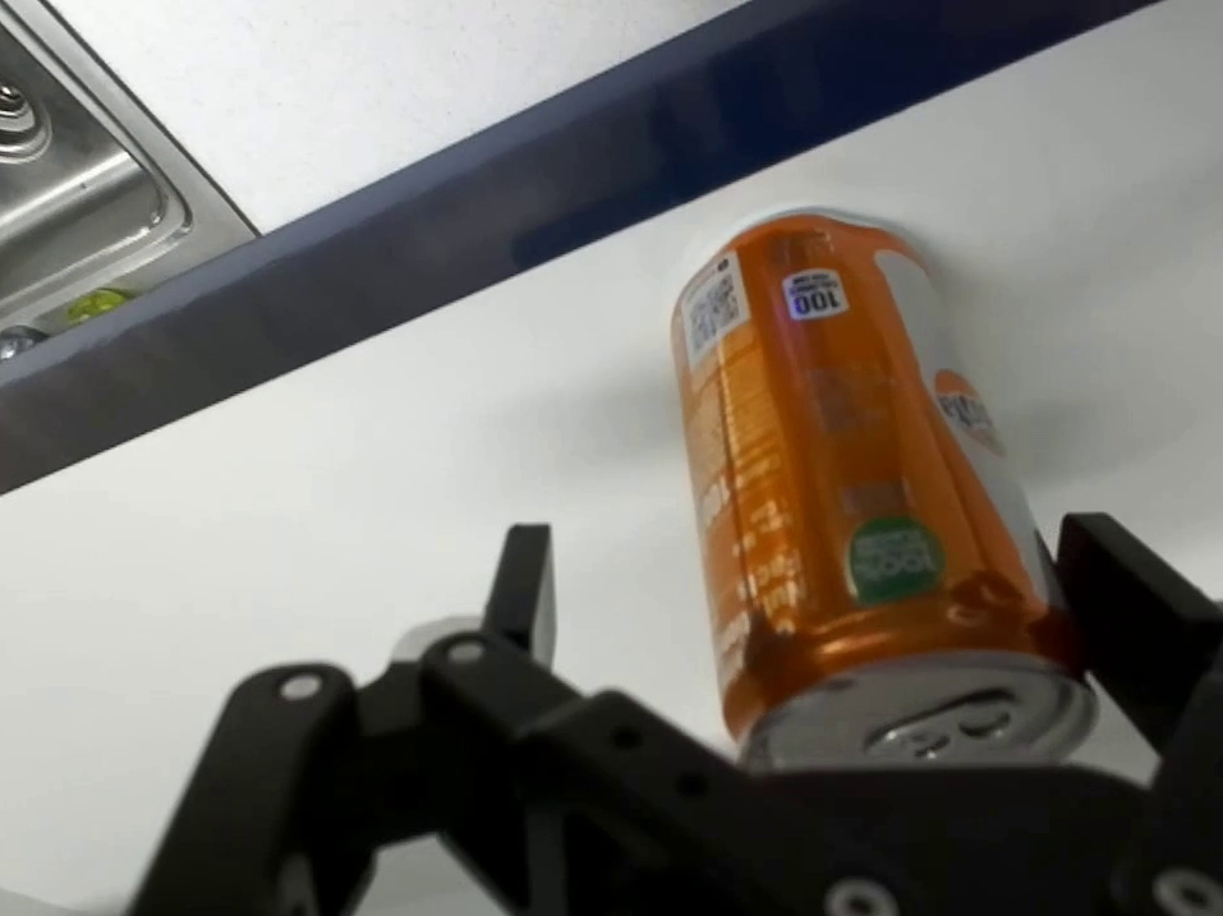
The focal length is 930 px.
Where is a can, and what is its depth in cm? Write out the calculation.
Pixel: (837, 423)
Endpoints: (697, 518), (1012, 475)
Apparent span = √((1012 - 697)² + (518 - 475)²) = 318 px
True span ≈ 5.5 cm
Depth = focal length × true span / apparent span = 930 × 5.5 / 318 = 16.1 cm
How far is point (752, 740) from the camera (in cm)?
14.2
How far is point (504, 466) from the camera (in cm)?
23.9
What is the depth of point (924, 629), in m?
0.13
